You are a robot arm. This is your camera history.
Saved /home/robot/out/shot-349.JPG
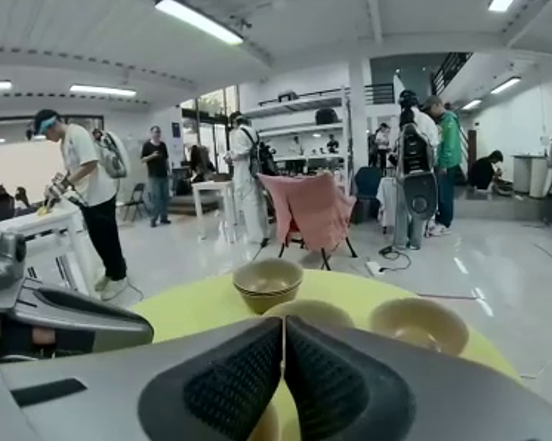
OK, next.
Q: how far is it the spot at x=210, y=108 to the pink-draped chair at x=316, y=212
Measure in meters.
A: 4.77 m
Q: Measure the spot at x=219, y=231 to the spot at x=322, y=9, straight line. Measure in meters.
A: 3.42 m
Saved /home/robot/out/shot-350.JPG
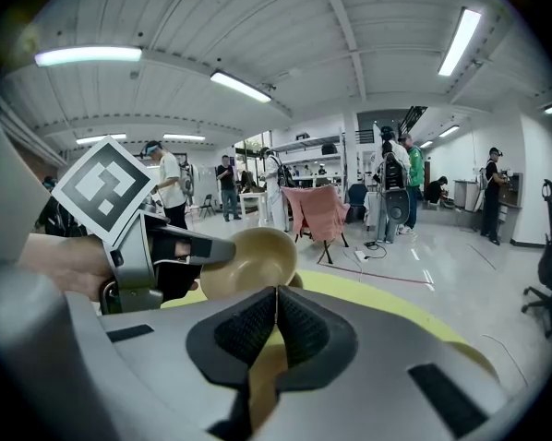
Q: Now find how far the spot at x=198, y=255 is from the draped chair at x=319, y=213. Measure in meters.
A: 1.36 m
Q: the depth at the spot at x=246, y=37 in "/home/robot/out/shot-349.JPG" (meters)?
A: 2.77 m
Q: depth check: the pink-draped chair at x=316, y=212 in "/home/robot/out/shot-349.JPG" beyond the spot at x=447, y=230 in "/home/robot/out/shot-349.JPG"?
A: nope
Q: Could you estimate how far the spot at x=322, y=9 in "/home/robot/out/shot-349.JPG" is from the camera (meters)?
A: 2.14 m
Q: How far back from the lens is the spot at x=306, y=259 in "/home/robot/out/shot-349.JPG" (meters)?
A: 2.23 m
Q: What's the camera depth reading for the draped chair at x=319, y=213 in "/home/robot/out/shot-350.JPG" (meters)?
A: 1.39 m
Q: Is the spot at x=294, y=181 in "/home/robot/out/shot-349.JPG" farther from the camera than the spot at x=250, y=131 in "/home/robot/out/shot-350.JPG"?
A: nope
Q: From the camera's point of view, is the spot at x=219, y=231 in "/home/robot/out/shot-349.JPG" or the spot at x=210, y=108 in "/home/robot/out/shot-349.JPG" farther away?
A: the spot at x=210, y=108 in "/home/robot/out/shot-349.JPG"
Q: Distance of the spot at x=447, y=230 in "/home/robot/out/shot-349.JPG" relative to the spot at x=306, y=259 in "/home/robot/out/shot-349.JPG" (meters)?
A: 1.90 m
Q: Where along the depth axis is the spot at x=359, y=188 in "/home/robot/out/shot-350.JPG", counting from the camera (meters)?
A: 2.71 m
